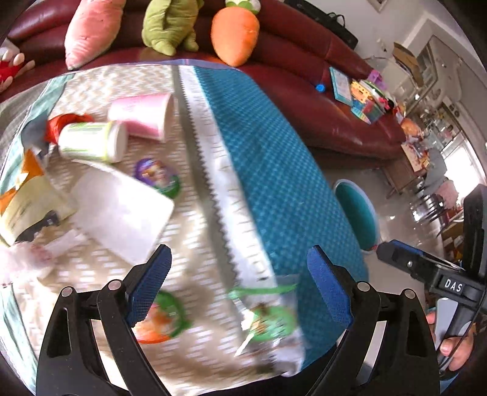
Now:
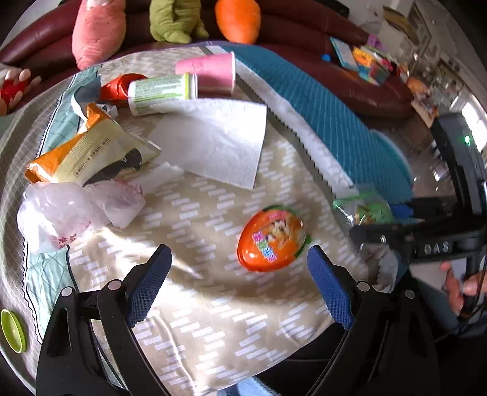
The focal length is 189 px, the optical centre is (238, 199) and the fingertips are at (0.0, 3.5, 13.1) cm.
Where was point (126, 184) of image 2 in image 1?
[40, 250]
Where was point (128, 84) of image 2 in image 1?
[62, 128]
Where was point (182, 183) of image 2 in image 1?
[87, 248]
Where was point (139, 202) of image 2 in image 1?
[49, 265]
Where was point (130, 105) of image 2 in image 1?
[61, 153]
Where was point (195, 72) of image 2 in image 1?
[122, 120]
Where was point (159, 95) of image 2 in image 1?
[82, 147]
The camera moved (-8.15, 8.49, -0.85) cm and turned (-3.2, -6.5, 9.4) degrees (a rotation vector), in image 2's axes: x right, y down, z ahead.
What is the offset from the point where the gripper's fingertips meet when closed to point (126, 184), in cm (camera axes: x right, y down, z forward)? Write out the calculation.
Same point in image 1: (40, 250)
Lens distortion: too large to triangulate
Depth: about 12.8 cm
Right of the camera: about -8.7 cm
Down from the camera: about -1.1 cm
Offset = (right, down, depth) - fingertips = (-8.7, -1.1, 12.8) - (0.0, 3.5, 13.1) = (-8.7, -4.6, -0.3) cm
Between the fingers? no
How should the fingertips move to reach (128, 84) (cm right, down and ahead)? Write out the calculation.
Same point in image 1: (62, 128)
Lens distortion: too large to triangulate
Depth: about 18.0 cm
Right of the camera: about -14.3 cm
Down from the camera: about -14.8 cm
Offset = (right, down, depth) - fingertips = (-14.3, -14.8, 18.0) - (0.0, 3.5, 13.1) = (-14.3, -18.3, 4.9) cm
Between the fingers? no
